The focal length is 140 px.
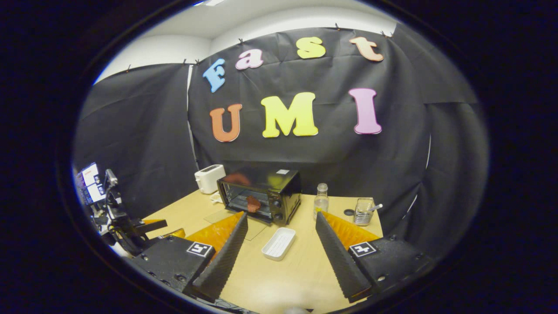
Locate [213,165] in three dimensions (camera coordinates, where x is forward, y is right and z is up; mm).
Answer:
(1028, -533, -44)

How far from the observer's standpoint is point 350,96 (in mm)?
656

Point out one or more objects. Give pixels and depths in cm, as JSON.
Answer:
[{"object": "food", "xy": [253, 203], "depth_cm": 62.6}]

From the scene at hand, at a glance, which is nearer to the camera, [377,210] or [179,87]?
[377,210]

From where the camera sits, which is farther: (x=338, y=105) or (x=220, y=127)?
(x=220, y=127)

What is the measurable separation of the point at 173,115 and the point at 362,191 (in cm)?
159.7

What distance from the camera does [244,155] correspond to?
3.295 ft

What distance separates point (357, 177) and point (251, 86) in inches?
38.62

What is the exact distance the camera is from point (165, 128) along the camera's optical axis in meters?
0.829

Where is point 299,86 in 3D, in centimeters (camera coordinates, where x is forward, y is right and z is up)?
(75.5, 12.3, 52.8)

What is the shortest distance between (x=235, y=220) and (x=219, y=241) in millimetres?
43

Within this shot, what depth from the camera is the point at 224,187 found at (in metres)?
0.641

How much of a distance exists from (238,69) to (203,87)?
41.9cm

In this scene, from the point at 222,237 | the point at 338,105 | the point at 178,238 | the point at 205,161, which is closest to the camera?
the point at 178,238

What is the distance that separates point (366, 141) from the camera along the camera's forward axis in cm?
68.3

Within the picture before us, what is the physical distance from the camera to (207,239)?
0.272 feet

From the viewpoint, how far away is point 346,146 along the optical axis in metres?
0.736

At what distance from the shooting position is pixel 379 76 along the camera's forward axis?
0.520 meters
